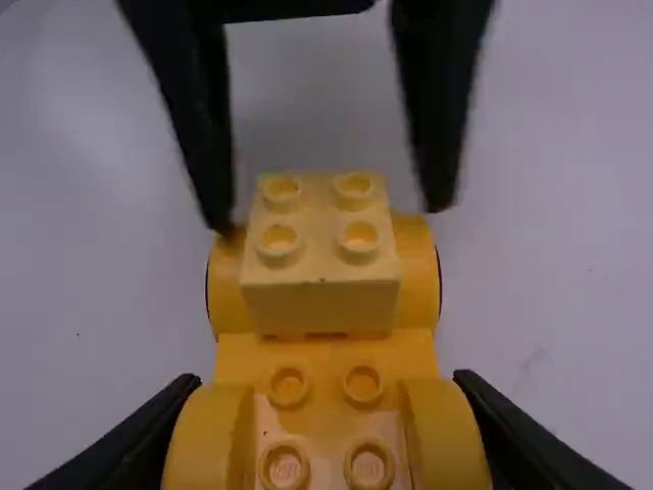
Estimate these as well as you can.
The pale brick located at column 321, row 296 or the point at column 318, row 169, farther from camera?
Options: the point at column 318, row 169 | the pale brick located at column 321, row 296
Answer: the point at column 318, row 169
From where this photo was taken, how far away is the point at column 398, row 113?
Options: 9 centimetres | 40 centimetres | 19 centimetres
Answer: 19 centimetres
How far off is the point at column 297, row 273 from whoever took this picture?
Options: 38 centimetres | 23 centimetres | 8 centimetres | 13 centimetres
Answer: 8 centimetres
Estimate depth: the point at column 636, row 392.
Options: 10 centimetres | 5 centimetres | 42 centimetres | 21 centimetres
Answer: 10 centimetres
